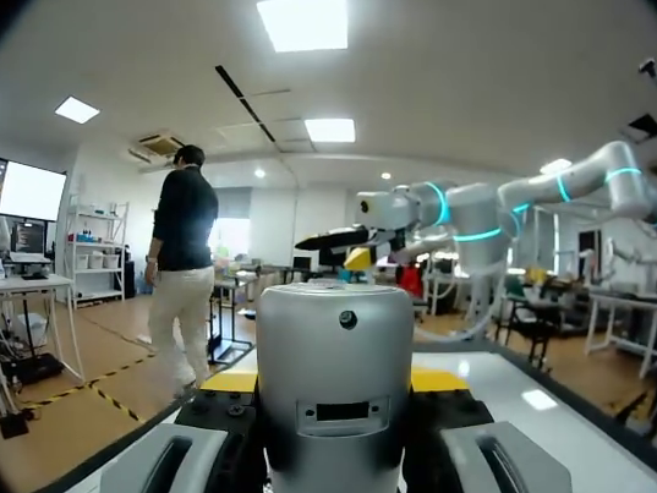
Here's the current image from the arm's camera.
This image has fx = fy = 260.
true distance the inspection probe near x=335, y=322 to the spot at x=228, y=352 (m): 2.6
closer to camera (the spot at x=529, y=83 vs the inspection probe near x=335, y=322): inspection probe near x=335, y=322
camera range to the spot at x=148, y=373 (m): 1.5
lens-to-spot at x=443, y=97 distance (m): 2.1
